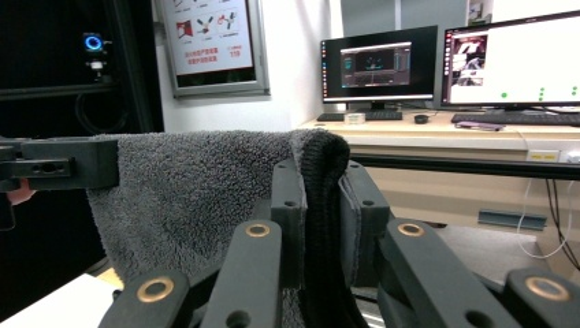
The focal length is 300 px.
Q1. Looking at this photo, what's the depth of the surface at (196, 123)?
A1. approx. 1736 mm

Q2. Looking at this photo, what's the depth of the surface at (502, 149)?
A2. approx. 1093 mm

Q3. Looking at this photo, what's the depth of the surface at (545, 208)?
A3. approx. 1093 mm

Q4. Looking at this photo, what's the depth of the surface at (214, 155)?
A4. approx. 123 mm

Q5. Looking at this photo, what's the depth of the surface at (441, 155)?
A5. approx. 1188 mm

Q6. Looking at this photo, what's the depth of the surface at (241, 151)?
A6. approx. 116 mm

